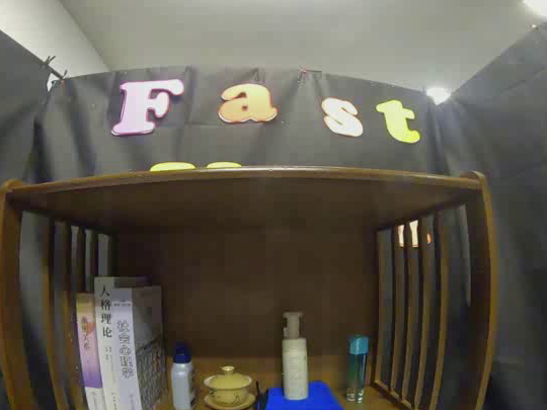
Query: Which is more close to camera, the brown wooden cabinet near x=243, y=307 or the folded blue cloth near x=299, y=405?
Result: The folded blue cloth sits closer.
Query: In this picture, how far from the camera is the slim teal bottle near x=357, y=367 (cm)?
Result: Somewhere near 49.9 cm.
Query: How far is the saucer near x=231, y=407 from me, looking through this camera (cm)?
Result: Roughly 43.7 cm.
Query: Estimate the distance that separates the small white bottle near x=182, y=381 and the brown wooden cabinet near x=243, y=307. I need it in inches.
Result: Estimated: 8.2 in.
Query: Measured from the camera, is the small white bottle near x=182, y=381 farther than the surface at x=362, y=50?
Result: No.
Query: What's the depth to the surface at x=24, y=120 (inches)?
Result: Around 40.2 in.
